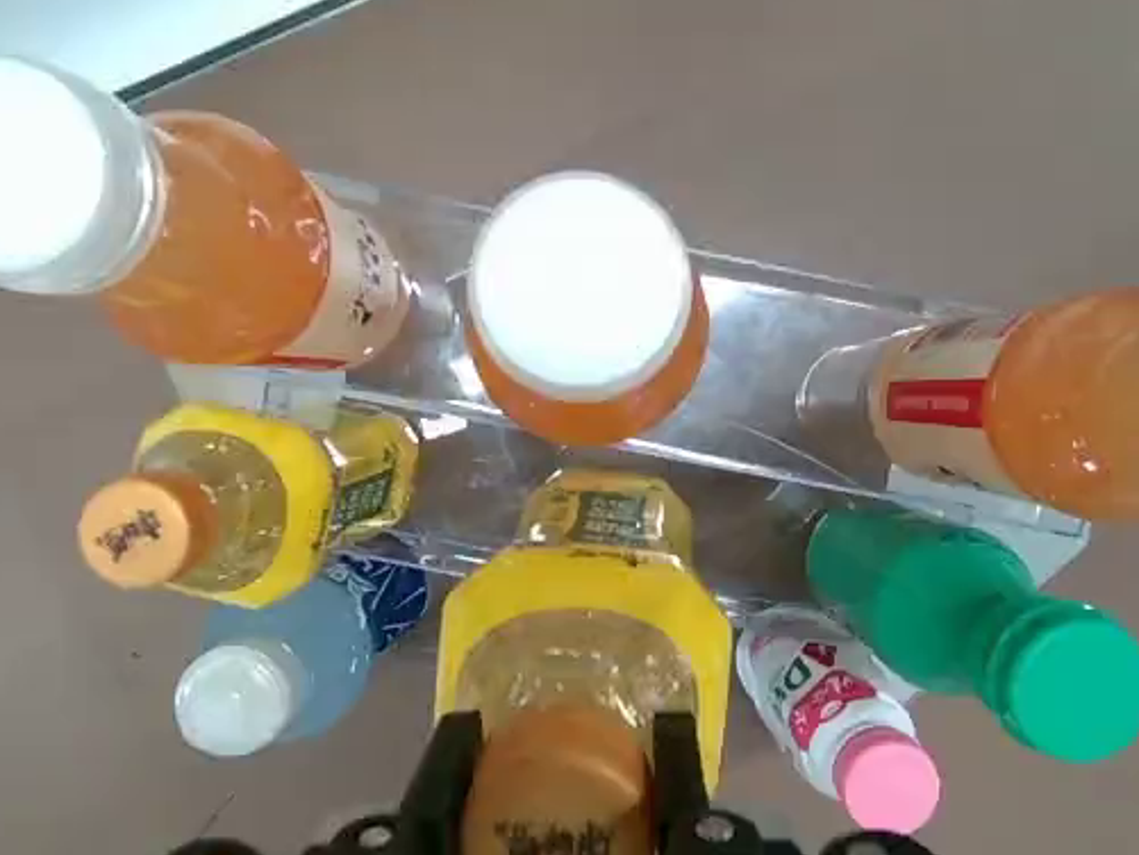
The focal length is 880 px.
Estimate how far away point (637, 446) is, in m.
0.337
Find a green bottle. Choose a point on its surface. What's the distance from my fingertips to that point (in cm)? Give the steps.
Where the fingertips would meet: pixel (573, 748), depth ≈ 15.6 cm
Green bottle: pixel (933, 594), depth ≈ 31.4 cm
Ahead = object depth - fingertip depth = 31.4 - 15.6 = 15.8 cm
Right of the fingertips ≈ 12.0 cm
Down from the fingertips ≈ 0.1 cm
Straight-line distance = √(ahead² + right² + down²) = √(15.8² + 12.0² + 0.1²) = 19.8 cm
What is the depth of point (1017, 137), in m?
0.536
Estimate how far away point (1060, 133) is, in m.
0.536
